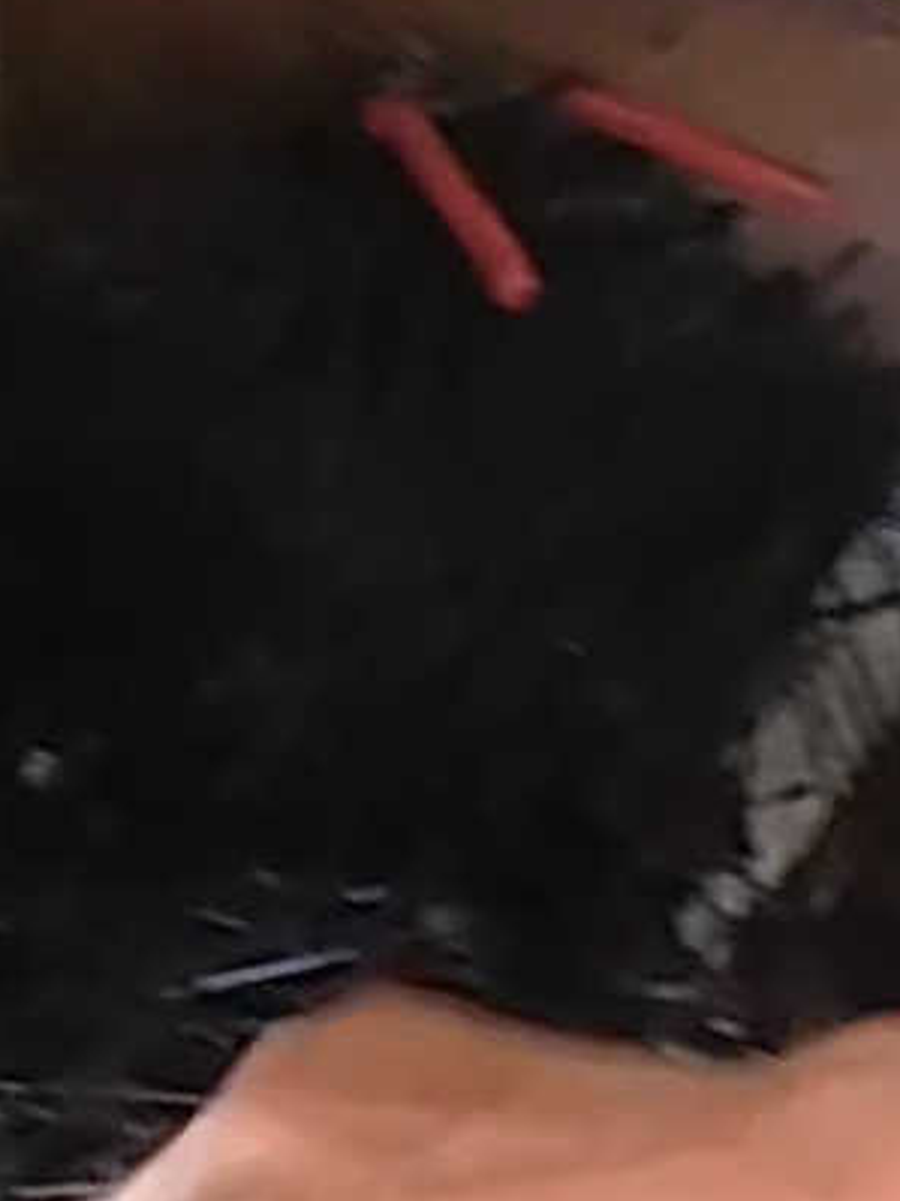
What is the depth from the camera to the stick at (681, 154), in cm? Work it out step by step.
Opposite edges: (557, 93), (829, 210)
True size across the view ≈ 8.0 cm
Size in pixels = √((829 − 557)² + (210 − 93)²) = 296 px
Focal length ≈ 2160 px
Depth = focal length × true size ÷ size in pixels = 2160 × 8.0 ÷ 296 = 58.4 cm
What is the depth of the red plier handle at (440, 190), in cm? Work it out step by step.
Opposite edges: (377, 97), (531, 307)
True size across the view ≈ 6.5 cm
Size in pixels = √((531 − 377)² + (307 − 97)²) = 260 px
Depth = focal length × true size ÷ size in pixels = 2160 × 6.5 ÷ 260 = 54.0 cm
